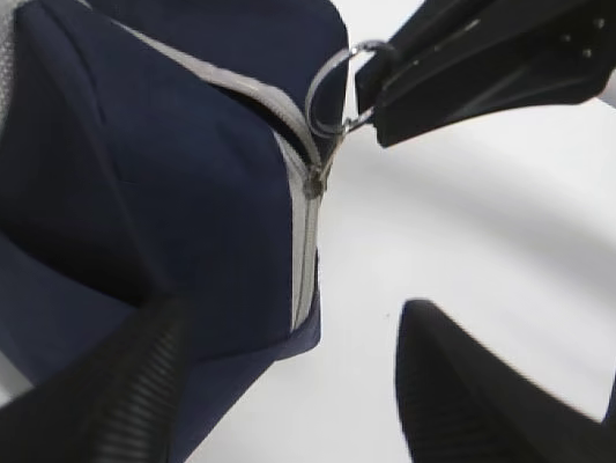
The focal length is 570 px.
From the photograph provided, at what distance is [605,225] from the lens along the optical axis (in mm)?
513

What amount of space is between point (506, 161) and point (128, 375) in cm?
50.4

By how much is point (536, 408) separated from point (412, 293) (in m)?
0.34

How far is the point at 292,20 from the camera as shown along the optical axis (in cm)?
20.0

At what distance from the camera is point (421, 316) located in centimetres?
10.9

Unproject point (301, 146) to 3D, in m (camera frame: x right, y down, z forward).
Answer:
(-0.002, -0.028, 0.187)

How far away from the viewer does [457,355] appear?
0.310 feet

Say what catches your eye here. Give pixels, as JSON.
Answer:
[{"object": "ring", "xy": [332, 81]}]

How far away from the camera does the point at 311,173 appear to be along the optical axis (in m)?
0.19

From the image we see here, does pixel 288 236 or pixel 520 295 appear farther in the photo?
pixel 520 295

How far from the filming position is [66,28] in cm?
15.8

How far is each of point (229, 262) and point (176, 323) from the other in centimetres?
8.3

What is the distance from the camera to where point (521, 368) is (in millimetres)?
406

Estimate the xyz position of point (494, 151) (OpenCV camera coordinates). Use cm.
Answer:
(17.4, -7.5, 53.9)

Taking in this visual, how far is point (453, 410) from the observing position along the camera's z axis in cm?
9.1

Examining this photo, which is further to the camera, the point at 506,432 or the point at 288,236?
the point at 288,236

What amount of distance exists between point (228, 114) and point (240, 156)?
1.4 cm

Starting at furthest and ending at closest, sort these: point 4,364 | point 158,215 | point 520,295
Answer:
point 520,295
point 4,364
point 158,215
